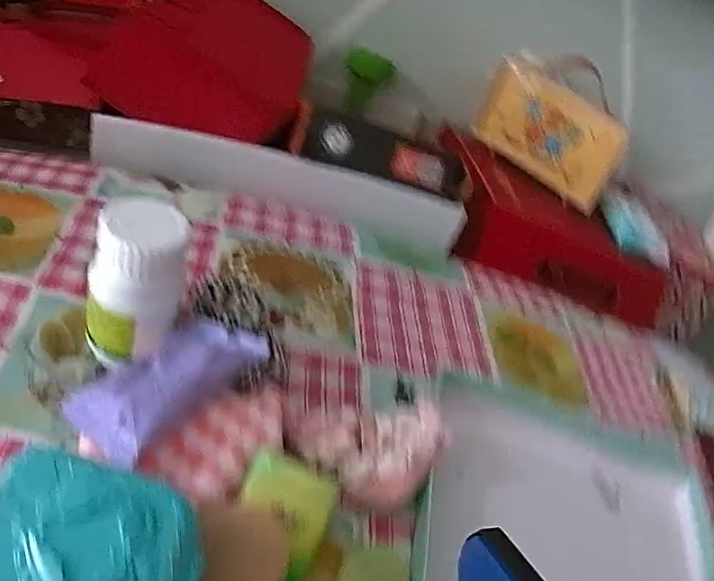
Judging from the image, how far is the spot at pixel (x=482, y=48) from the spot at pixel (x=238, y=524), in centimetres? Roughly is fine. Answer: 78 centimetres
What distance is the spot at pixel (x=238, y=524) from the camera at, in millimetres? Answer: 229 millimetres
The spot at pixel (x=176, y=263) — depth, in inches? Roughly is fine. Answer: 11 inches
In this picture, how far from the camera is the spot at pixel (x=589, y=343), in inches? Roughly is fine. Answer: 22 inches
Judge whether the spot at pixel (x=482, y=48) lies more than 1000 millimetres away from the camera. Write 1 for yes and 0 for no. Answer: 0
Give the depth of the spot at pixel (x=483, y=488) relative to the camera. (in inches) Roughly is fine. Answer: 14 inches
